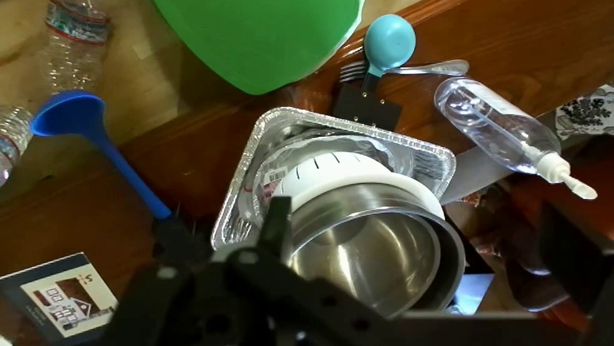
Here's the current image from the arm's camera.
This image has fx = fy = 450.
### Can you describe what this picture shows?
A gripper is above a wooden surface with metal containers nested in a foil tray, surrounded by utensils, plastic bottles and a green object.

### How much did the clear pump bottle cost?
The photo doesn't show what the bottle cost, so I can't tell.

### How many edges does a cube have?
12 edges

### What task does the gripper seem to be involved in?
Stacking or moving bowls

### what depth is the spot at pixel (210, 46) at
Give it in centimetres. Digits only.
51.4

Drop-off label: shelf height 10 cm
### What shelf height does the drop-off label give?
10 cm

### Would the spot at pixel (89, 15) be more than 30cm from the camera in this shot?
yep

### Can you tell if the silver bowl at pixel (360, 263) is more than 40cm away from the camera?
yep

